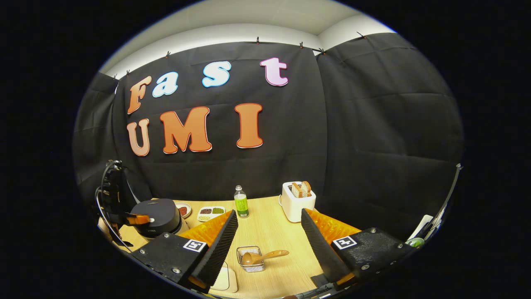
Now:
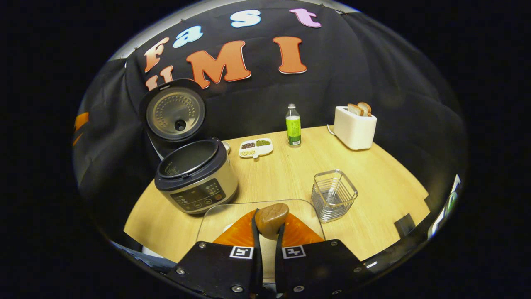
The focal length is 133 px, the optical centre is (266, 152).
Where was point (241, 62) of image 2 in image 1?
[204, 134]
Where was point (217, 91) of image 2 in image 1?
[183, 158]
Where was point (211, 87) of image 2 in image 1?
[178, 154]
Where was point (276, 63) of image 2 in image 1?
[235, 136]
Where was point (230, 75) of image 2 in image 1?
[194, 146]
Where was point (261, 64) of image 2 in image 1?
[222, 136]
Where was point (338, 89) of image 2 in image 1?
[292, 161]
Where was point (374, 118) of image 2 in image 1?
[313, 196]
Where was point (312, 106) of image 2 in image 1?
[266, 179]
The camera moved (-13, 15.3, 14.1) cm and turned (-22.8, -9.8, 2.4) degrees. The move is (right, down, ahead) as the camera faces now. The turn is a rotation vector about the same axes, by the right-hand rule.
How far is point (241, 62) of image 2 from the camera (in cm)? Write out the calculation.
In image 1: (204, 134)
Lens distortion: too large to triangulate
Depth ≈ 56.6 cm
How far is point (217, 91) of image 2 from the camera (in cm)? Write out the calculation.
In image 1: (183, 158)
Lens distortion: too large to triangulate
Depth ≈ 64.9 cm
